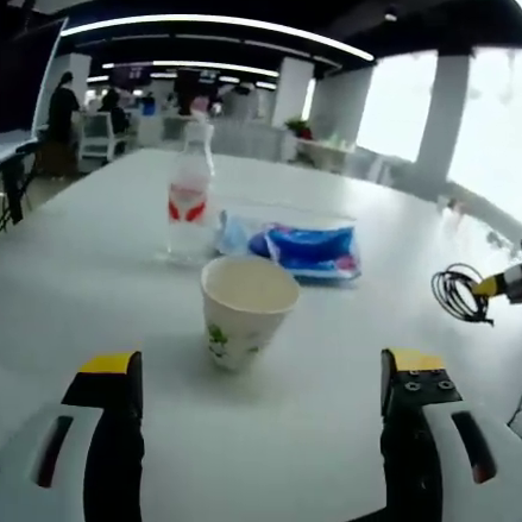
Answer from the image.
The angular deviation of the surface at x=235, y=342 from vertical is 3°.
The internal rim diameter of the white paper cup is 6.3 centimeters.
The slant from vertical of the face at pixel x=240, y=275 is 14°.
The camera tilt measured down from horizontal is 32°.
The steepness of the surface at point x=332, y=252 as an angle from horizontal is 65°.
